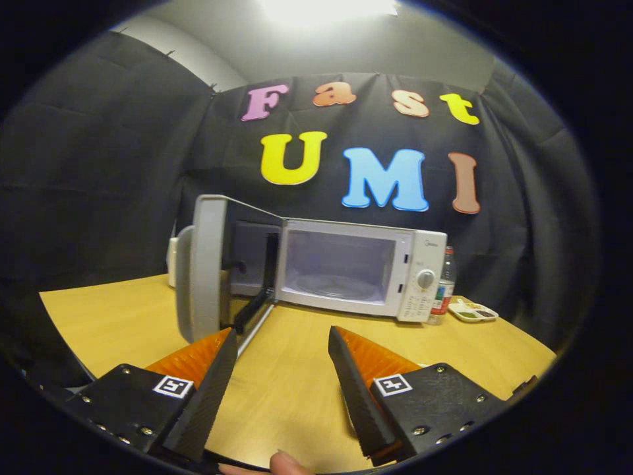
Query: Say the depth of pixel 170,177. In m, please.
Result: Around 0.855 m
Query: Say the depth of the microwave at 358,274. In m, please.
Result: Around 0.669 m
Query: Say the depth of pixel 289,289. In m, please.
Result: Around 0.526 m
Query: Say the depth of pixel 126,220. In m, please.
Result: Around 0.636 m
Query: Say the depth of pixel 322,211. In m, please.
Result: Around 0.857 m
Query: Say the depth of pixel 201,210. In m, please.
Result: Around 0.183 m
